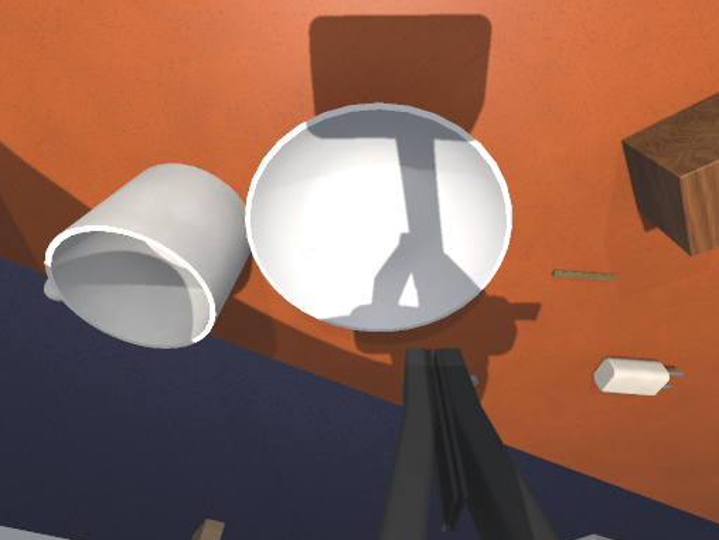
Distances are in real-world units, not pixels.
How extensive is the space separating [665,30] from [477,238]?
0.14 m

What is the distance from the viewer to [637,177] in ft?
0.69

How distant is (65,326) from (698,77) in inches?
69.09

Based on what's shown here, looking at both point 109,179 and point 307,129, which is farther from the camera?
point 109,179

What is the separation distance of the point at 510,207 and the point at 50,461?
2.92 metres

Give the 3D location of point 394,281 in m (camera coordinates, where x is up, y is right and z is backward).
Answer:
(-0.009, 0.027, -0.274)

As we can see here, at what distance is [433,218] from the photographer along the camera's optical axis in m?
0.24

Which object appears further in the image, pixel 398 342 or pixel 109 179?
pixel 398 342

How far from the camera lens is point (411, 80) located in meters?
0.20

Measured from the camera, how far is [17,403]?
5.642 ft

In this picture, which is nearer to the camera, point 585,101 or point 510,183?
point 585,101

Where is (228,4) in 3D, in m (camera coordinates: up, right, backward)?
(0.133, -0.065, -0.181)

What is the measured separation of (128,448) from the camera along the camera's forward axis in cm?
195.0

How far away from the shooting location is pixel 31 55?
0.20m

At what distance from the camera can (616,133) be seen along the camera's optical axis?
0.21m

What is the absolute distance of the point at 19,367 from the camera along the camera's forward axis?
153.6 cm

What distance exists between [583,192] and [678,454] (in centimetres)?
40.2
